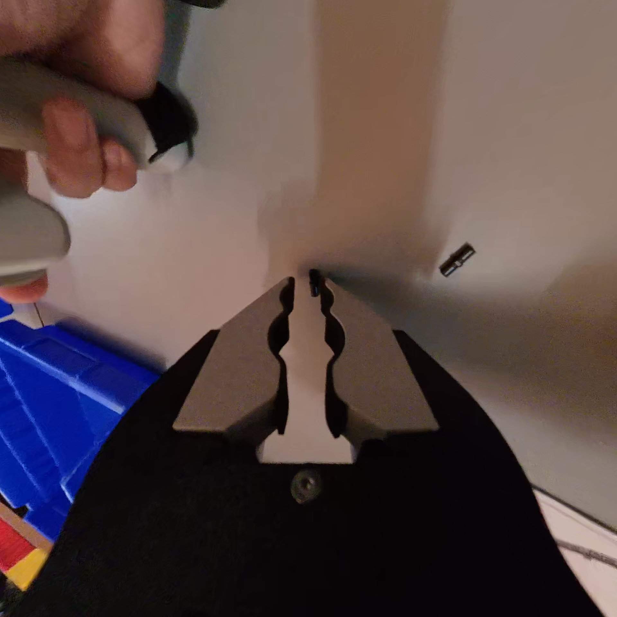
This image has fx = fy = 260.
### in the picture how much farther away the point at x=232, y=243 is than the point at x=230, y=78
Approx. 3.8 centimeters

### Could you estimate how far the grey handle located at x=114, y=114 is from the camera?
Approx. 11.1 centimeters

### Tell me how far into the scene the white table located at x=200, y=250 sits, measured from the camera.
Approx. 18.1 centimeters

### whats closer to the camera the point at x=6, y=616 or the point at x=235, y=440
The point at x=235, y=440

### Which has the larger distance to the camera, the point at x=512, y=49 or the point at x=309, y=594?
The point at x=512, y=49

### Depth estimate for the point at x=489, y=348, please.
Approx. 13.3 centimeters

